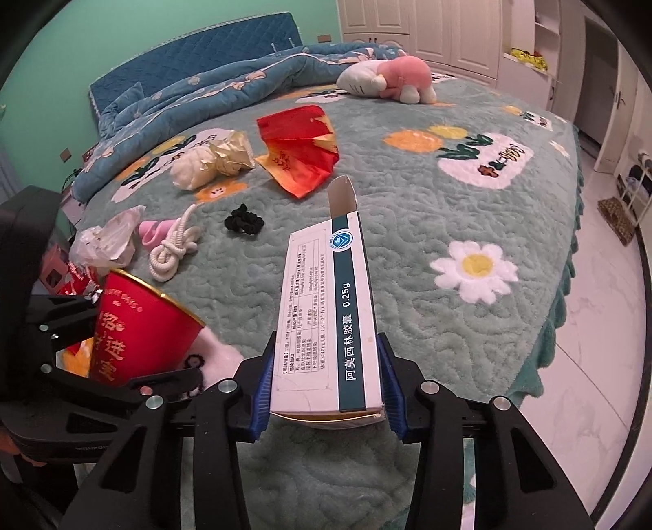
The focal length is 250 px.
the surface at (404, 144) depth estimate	13 inches.
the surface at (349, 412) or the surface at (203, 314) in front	The surface at (349, 412).
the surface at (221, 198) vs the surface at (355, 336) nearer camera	The surface at (355, 336).
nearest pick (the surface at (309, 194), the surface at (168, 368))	The surface at (168, 368).
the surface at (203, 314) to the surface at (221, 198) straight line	7 inches.
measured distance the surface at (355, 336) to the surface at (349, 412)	1 inch.
